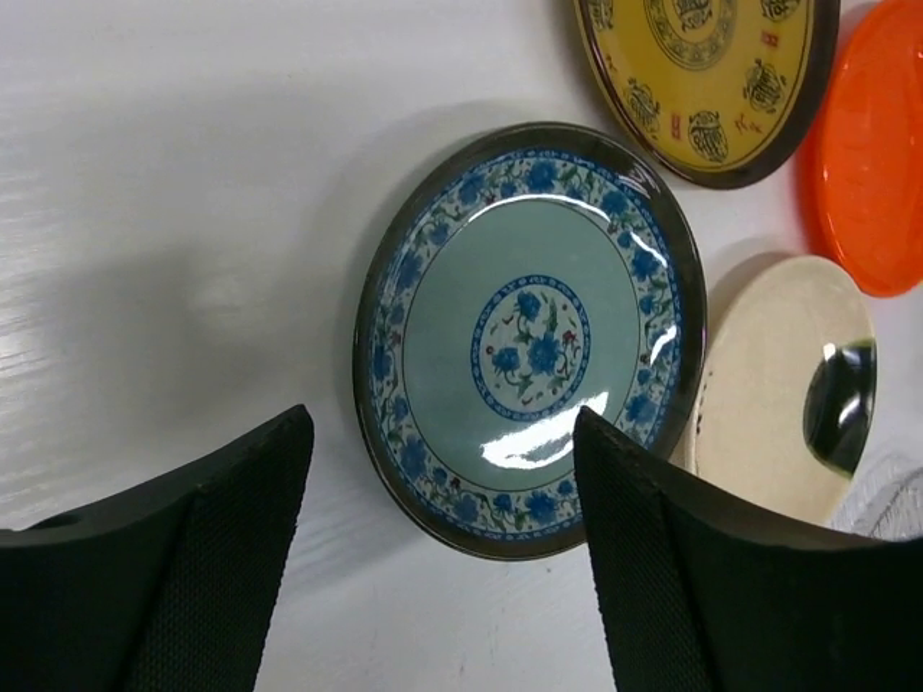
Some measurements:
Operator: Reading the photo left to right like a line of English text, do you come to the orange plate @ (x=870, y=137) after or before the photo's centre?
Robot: After.
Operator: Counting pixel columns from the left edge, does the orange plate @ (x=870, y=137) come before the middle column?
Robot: No.
